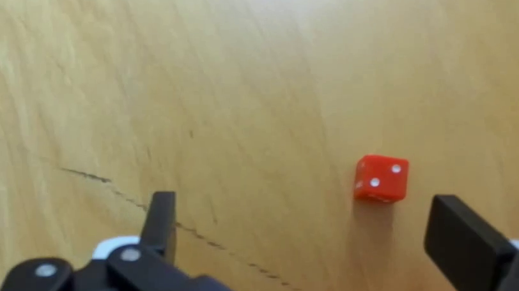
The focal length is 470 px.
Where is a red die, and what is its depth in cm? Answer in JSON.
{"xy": [381, 179], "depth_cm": 17.0}
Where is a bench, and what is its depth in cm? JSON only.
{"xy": [210, 90], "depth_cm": 19.6}
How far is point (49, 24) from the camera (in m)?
0.206
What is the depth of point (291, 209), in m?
0.183
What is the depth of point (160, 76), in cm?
19.8
